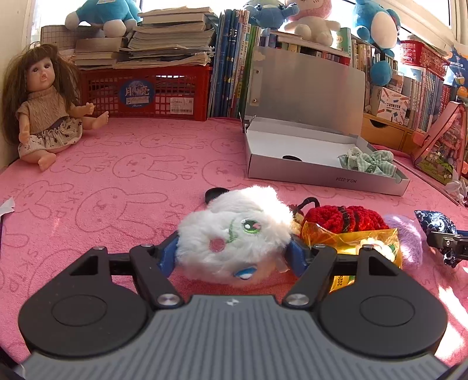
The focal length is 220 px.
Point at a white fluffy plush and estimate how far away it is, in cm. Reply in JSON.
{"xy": [234, 242], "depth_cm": 12.1}
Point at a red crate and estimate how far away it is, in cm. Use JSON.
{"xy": [168, 93], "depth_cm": 48.4}
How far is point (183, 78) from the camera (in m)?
0.466
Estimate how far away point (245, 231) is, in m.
0.125
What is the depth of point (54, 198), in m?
0.205
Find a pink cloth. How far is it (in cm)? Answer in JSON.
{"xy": [122, 188], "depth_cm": 24.3}
